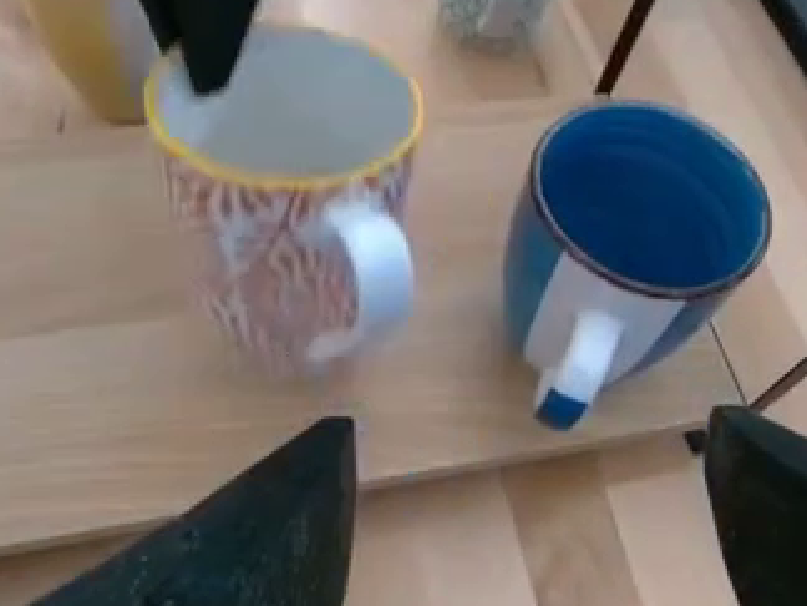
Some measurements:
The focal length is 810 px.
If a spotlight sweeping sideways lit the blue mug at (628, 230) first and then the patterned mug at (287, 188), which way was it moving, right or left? left
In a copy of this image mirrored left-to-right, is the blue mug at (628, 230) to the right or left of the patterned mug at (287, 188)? left
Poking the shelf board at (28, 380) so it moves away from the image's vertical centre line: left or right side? right
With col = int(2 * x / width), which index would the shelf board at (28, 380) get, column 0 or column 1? column 0
